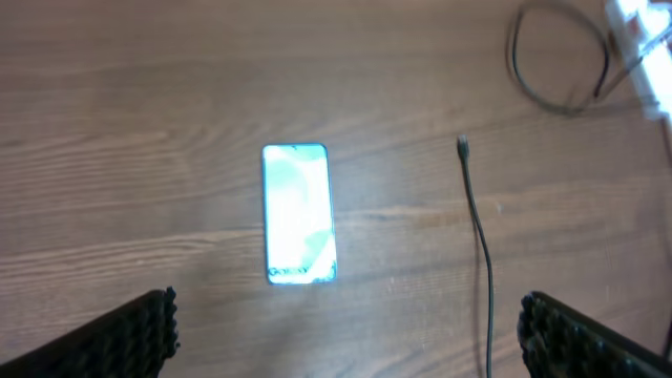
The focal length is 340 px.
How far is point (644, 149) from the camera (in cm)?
49.6
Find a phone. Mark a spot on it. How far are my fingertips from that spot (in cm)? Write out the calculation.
Where the fingertips would meet: pixel (333, 310), depth ≈ 9.5 cm
Phone: pixel (295, 166), depth ≈ 39.2 cm
Ahead = object depth - fingertip depth = 39.2 - 9.5 = 29.7 cm
Right of the fingertips ≈ -4.6 cm
Down from the fingertips ≈ -6.0 cm
Straight-line distance = √(ahead² + right² + down²) = √(29.7² + (-4.6)² + (-6.0)²) = 30.6 cm
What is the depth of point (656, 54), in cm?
51.1
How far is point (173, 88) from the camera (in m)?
0.399
